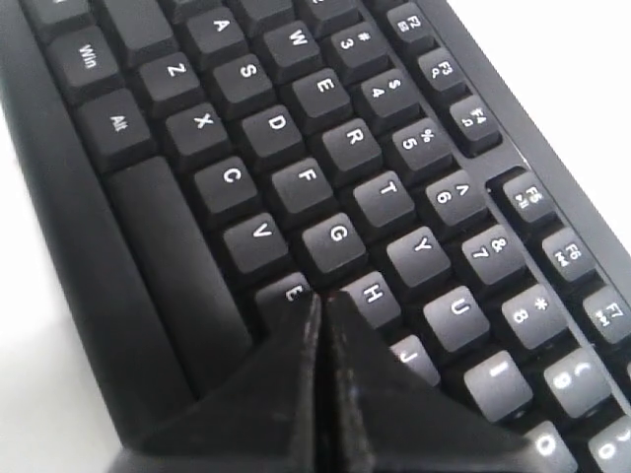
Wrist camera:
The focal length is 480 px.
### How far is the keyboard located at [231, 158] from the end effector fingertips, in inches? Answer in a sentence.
Measured at the fingertips, my distance to the keyboard is 2.3 inches.

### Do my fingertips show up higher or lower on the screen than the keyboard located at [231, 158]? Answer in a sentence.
The fingertips are lower in the picture.

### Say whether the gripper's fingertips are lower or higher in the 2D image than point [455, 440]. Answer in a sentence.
In the 2D image, the gripper's fingertips appear higher than point [455, 440].

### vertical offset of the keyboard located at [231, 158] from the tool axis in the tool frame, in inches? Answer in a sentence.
The gripper's vertical error to the keyboard located at [231, 158], expressed in its own frame, is 1.6 inches up.

